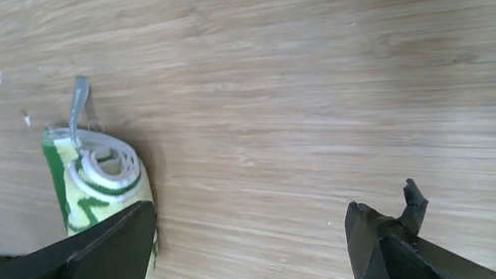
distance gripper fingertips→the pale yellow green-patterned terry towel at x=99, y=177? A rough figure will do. 6 in
